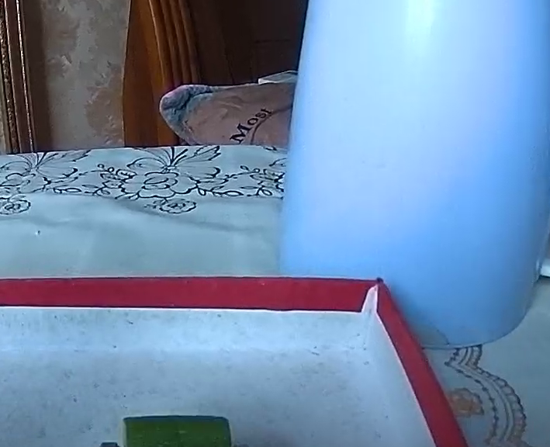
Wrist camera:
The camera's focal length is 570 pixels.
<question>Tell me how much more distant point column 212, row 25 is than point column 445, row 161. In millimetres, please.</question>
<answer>885</answer>
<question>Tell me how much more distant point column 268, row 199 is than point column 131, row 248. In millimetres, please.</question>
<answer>85</answer>
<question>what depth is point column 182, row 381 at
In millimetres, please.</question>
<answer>220</answer>
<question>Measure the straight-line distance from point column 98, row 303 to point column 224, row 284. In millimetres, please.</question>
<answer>53</answer>
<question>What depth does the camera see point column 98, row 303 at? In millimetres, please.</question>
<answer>229</answer>
